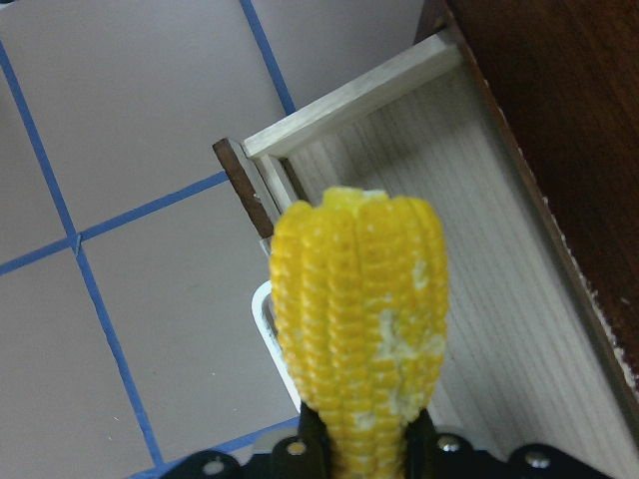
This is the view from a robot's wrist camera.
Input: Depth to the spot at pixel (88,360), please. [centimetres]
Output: 45.6 cm.
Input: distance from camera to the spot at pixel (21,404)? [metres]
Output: 0.464 m.
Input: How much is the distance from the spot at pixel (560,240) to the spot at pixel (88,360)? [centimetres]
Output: 43.5 cm.
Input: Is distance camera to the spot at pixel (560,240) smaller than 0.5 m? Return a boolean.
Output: True
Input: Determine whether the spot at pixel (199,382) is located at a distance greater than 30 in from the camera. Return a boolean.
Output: False
